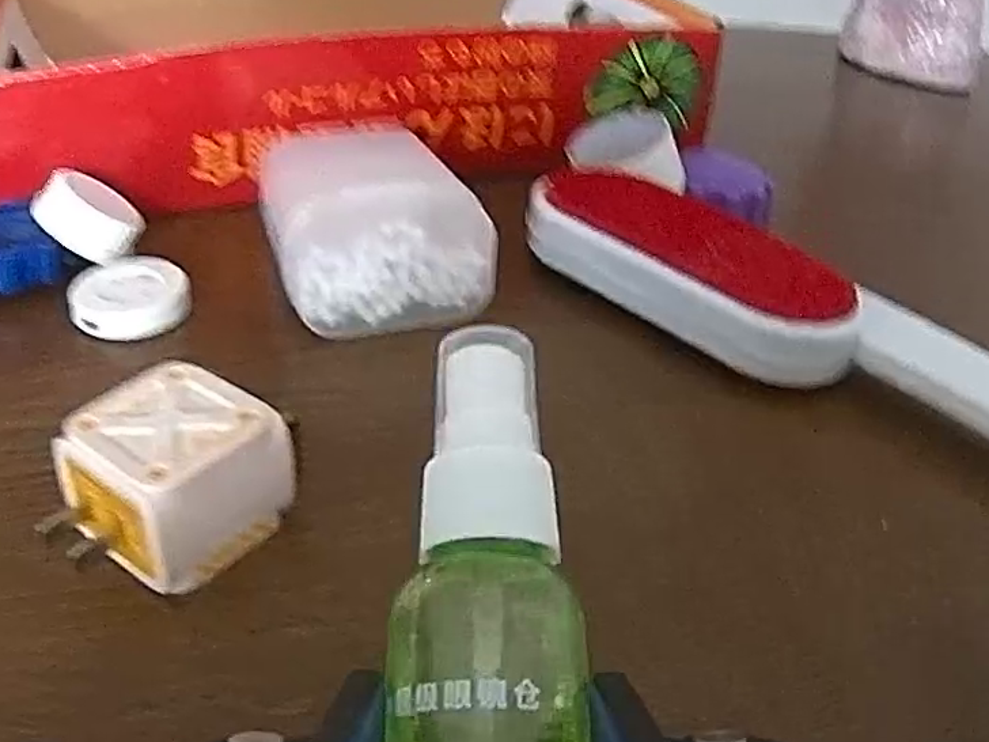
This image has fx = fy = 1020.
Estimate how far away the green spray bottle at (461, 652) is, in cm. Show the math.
True size ~ 2.6 cm
Edge pixels: (389, 652), (586, 652)
Size in the image = 586 - 389 = 197 px
Distance from the camera = focal length * true size / size in the image = 1020 * 2.6 / 197 = 13.5 cm
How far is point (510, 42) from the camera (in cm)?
39.7
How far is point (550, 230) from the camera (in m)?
0.351
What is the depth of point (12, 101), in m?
0.333
